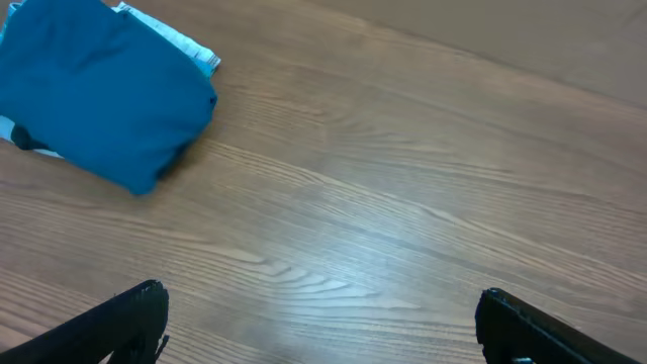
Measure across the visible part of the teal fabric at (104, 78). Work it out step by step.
Physical size ≈ 20.7 cm
Edges: (58, 151), (140, 22)
Size in pixels = sqrt((140 - 58)^2 + (151 - 22)^2) = 153 px
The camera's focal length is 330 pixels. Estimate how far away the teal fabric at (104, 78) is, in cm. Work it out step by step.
Depth = focal length * physical size / size in pixels = 330 * 20.7 / 153 = 44.6 cm
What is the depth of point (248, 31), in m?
0.654
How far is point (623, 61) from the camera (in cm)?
63.4
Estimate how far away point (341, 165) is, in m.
0.574
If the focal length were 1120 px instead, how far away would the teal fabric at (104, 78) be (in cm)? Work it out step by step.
Depth = focal length * physical size / size in pixels = 1120 * 20.7 / 153 = 151.5 cm
